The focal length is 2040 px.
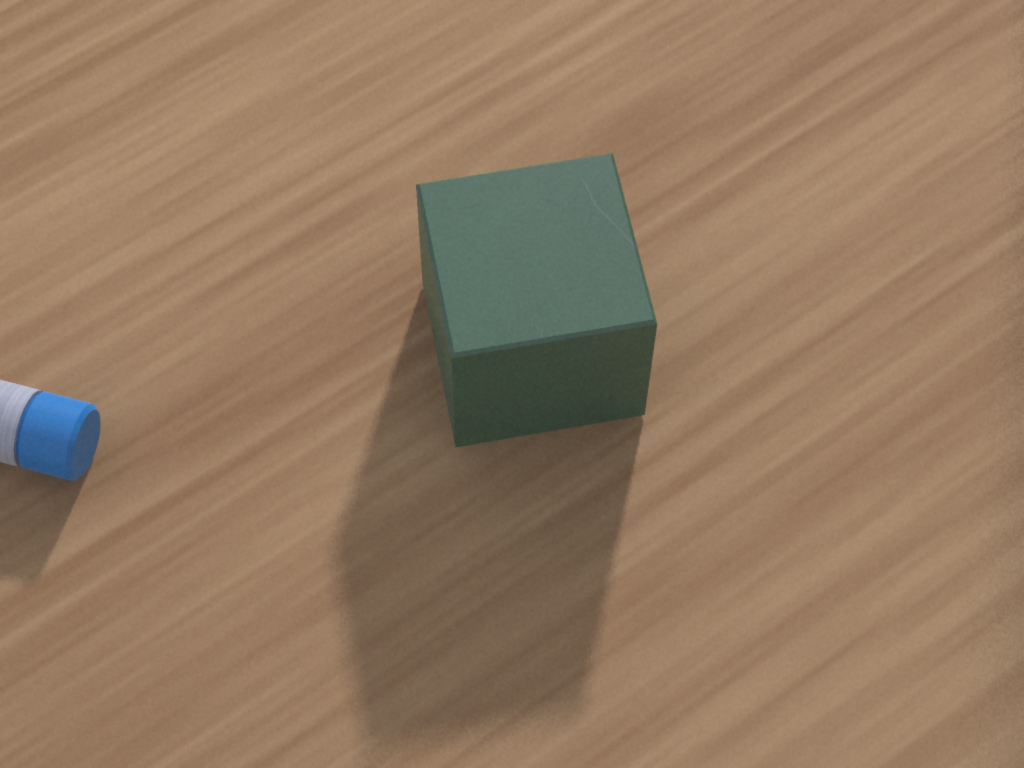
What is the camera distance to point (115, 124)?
46.5 cm

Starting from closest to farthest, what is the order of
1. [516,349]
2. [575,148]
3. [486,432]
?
1. [516,349]
2. [486,432]
3. [575,148]

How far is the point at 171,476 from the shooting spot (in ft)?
1.390

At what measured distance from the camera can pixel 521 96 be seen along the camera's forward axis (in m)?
0.469

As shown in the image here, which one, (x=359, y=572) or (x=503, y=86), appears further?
(x=503, y=86)

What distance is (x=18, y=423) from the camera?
0.412m

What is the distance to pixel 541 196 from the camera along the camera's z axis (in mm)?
408

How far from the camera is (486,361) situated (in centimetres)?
39.5

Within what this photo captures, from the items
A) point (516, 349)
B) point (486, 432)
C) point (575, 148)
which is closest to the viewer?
point (516, 349)

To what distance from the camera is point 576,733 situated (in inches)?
15.68

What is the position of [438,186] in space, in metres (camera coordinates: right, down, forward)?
(-0.015, -0.040, 0.409)

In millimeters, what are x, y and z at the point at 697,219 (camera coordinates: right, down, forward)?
(41, -37, 454)

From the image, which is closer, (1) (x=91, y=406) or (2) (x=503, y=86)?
(1) (x=91, y=406)

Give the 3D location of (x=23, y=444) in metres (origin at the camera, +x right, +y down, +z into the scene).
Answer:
(-0.099, 0.012, 0.412)

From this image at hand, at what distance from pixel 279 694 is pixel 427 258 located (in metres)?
0.092

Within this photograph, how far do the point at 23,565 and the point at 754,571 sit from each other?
14.9cm

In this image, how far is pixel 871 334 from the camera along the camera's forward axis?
0.440m

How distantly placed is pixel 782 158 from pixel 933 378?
0.063 metres

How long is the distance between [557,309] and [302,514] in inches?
2.78

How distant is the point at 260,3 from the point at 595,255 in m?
0.128

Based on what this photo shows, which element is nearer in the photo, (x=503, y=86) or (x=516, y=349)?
(x=516, y=349)

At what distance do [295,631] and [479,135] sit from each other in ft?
0.411

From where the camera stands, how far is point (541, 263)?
1.315 feet
